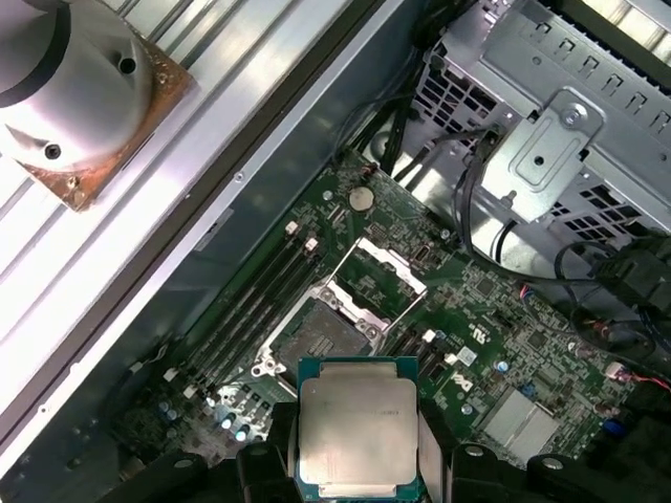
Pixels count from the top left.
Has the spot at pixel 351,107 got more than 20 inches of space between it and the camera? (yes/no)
No.

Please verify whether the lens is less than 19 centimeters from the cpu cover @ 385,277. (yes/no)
No.

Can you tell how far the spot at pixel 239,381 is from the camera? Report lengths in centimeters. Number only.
33.2

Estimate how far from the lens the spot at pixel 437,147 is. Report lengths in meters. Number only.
0.359

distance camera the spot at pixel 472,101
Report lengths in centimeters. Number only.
28.9

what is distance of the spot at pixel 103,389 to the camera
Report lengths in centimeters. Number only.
26.3

